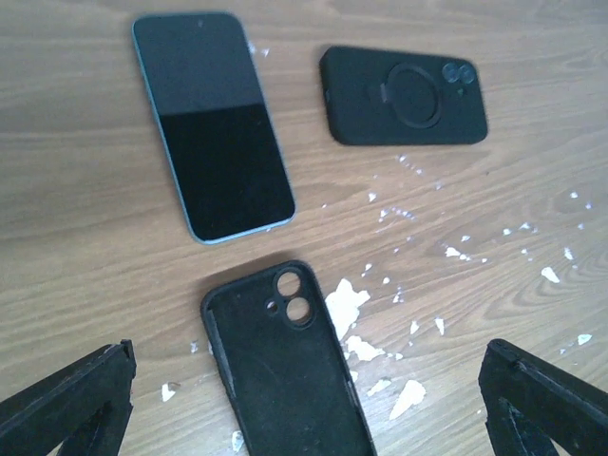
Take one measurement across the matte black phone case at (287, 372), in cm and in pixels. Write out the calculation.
Physical size ≈ 7.6 cm
Edges: (228, 394), (342, 354)
Size in pixels = sqrt((342 - 228)^2 + (394 - 354)^2) = 121 px
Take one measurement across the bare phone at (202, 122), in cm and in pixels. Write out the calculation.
Physical size ≈ 7.1 cm
Edges: (160, 135), (265, 104)
Size in pixels = sqrt((265 - 160)^2 + (135 - 104)^2) = 109 px
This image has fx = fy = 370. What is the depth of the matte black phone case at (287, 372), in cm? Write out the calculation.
Distance = focal length * physical size / size in pixels = 370 * 7.6 / 121 = 23.2 cm
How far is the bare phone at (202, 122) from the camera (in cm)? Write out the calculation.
Distance = focal length * physical size / size in pixels = 370 * 7.1 / 109 = 24.1 cm
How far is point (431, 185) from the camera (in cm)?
30.3
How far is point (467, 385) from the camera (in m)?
0.289
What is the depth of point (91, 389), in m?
0.078
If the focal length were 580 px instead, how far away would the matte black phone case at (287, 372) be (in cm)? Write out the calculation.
Distance = focal length * physical size / size in pixels = 580 * 7.6 / 121 = 36.4 cm
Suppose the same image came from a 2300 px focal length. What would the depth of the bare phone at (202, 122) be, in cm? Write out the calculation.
Distance = focal length * physical size / size in pixels = 2300 * 7.1 / 109 = 149.8 cm
